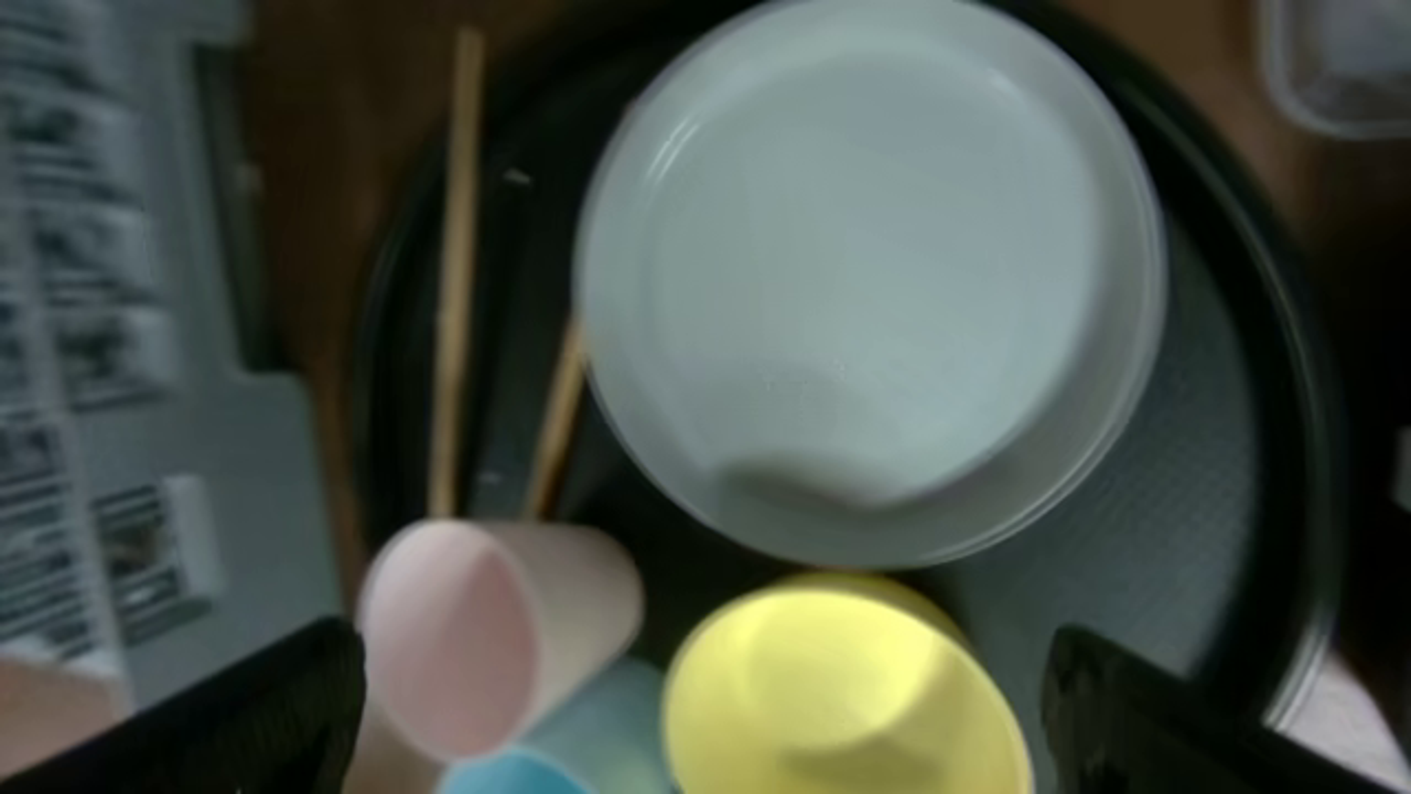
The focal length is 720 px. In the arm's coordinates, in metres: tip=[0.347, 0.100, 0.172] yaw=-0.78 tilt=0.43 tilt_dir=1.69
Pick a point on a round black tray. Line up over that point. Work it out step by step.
Round black tray: pixel (1182, 559)
Where the gripper would land: (868, 418)
Error right in the image: about 0.102 m
Error up in the image: about -0.039 m
Image right, in the arm's axes = (cos(yaw), sin(yaw)) = (cos(-0.78), sin(-0.78)) = (0.711, -0.703)
Image up, in the arm's axes = (-sin(yaw), cos(yaw)) = (0.703, 0.711)
Move = error right * image right + error up * image up = 0.102 * (0.711, -0.703) + (-0.039) * (0.703, 0.711) = (0.045, -0.099) m
New position = tip + move = (0.347, 0.100) + (0.045, -0.099) = (0.392, 0.001) m
Length of the move = sqrt(0.045^2 + (-0.099)^2) = 0.109 m
Already lined up (within 0.02 m)? 0.109 >= 0.02, so no
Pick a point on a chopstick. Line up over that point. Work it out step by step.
Chopstick: pixel (468, 84)
Where the gripper would land: (868, 418)
Error right in the image: about -0.168 m
Error up in the image: about 0.127 m
Image right, in the arm's axes = (cos(yaw), sin(yaw)) = (cos(-0.78), sin(-0.78)) = (0.711, -0.703)
Image up, in the arm's axes = (-sin(yaw), cos(yaw)) = (0.703, 0.711)
Move = error right * image right + error up * image up = -0.168 * (0.711, -0.703) + 0.127 * (0.703, 0.711) = (-0.030, 0.208) m
New position = tip + move = (0.347, 0.100) + (-0.030, 0.208) = (0.317, 0.308) m
Length of the move = sqrt((-0.030)^2 + 0.208^2) = 0.210 m
Already lined up (within 0.02 m)? 0.210 >= 0.02, so no
